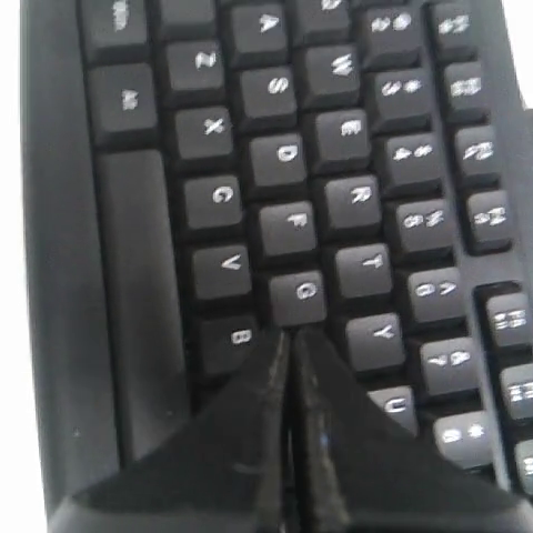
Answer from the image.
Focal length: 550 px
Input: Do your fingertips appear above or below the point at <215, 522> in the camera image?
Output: above
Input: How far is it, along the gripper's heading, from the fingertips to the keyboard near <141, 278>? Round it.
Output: 3 centimeters
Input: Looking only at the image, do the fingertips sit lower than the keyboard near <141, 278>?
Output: yes
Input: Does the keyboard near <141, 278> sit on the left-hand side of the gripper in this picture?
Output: yes
